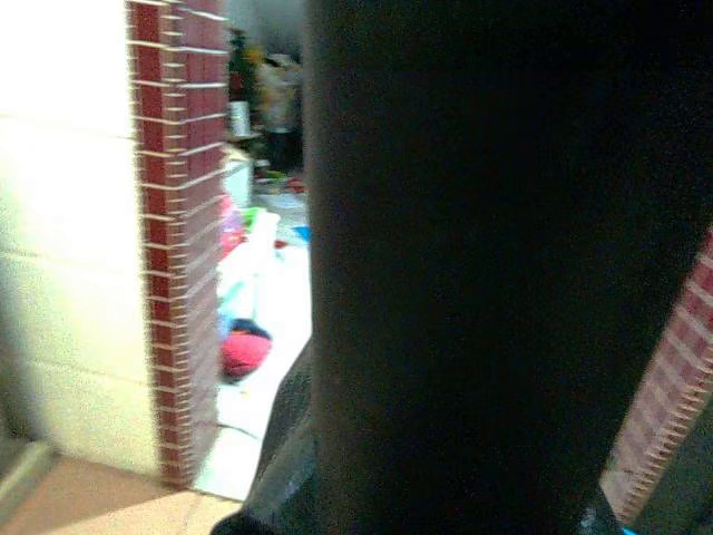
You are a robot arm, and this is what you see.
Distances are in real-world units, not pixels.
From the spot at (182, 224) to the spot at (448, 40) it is 27.8 in.
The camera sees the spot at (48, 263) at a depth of 30.6 in.
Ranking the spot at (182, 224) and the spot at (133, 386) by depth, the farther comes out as the spot at (133, 386).
